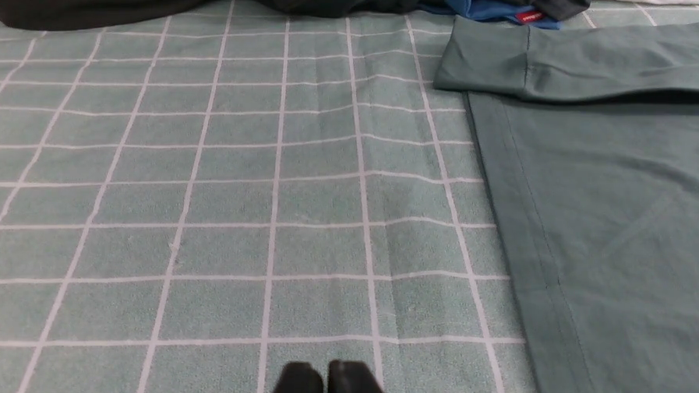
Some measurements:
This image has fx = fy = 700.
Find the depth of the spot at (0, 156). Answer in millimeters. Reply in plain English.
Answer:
I'd estimate 412 mm.
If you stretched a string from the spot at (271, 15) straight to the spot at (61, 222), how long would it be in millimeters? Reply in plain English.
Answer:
Approximately 291 mm.
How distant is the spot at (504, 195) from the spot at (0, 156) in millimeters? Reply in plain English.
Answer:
About 293 mm.
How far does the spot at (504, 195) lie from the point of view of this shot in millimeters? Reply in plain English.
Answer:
Somewhere near 383 mm.
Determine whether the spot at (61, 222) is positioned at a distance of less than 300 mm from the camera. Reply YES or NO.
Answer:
NO
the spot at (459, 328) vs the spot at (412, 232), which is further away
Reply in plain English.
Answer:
The spot at (412, 232), it's more distant.
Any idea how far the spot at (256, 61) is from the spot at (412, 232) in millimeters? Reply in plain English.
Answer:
Looks like 222 mm.
